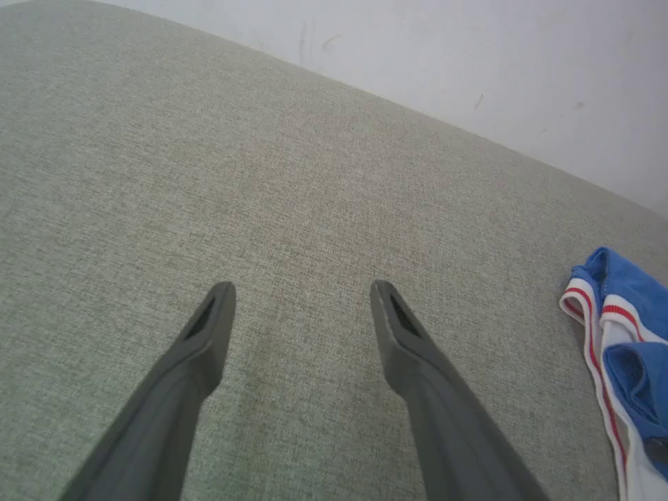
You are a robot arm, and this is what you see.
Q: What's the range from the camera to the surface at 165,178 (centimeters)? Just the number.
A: 18.2
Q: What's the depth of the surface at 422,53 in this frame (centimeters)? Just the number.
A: 46.6
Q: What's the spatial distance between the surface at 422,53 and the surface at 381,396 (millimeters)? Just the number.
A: 472
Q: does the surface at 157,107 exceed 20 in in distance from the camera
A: Nope
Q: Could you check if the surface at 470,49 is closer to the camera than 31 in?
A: Yep
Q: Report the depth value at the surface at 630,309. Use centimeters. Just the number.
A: 19.6
